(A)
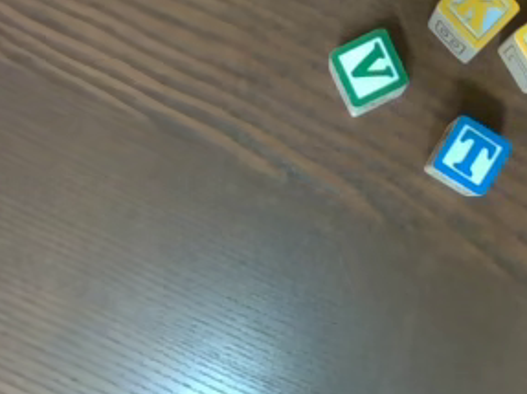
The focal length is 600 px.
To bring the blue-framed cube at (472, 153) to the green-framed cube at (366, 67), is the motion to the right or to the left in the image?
left

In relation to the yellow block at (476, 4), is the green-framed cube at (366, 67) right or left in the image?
left

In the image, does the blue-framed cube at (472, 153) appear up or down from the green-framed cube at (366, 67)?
down

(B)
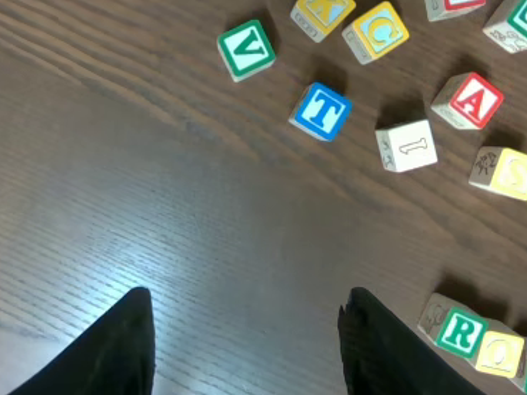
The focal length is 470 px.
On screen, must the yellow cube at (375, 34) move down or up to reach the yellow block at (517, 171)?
down

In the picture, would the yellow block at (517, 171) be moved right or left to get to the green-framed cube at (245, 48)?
left

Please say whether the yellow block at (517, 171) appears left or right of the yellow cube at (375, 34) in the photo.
right

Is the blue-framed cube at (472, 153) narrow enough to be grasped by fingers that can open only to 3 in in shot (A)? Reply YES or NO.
YES

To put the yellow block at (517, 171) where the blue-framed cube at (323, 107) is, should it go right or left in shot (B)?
left

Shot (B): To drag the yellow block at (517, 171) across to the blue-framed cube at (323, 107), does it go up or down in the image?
up

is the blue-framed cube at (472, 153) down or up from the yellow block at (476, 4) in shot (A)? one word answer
down

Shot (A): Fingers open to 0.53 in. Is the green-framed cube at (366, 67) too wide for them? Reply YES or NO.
YES

